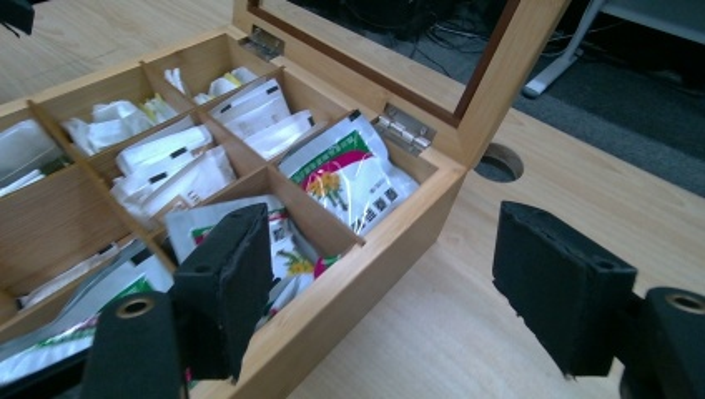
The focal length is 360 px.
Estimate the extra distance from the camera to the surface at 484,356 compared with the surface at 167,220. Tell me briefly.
By about 5.3 cm.
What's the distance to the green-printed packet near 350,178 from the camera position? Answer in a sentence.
It's 21.8 cm away.
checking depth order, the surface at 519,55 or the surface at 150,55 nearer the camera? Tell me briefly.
Going with the surface at 519,55.
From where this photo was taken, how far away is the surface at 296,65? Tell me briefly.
Roughly 26.0 cm from the viewpoint.
